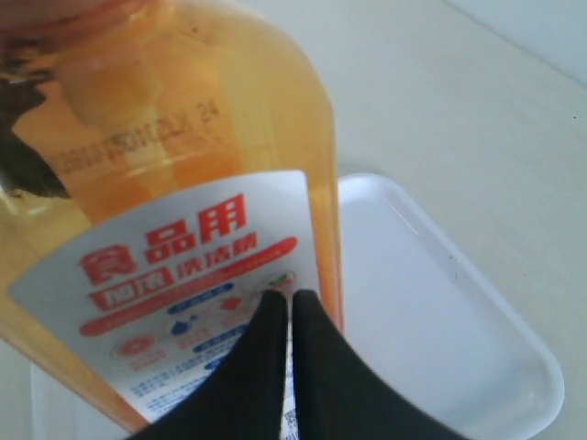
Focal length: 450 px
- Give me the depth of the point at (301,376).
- ~3.4 inches
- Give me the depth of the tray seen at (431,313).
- ~10.4 inches
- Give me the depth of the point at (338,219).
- ~12.5 inches
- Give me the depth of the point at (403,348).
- ~9.8 inches
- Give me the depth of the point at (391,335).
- ~10.1 inches
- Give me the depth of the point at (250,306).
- ~4.6 inches
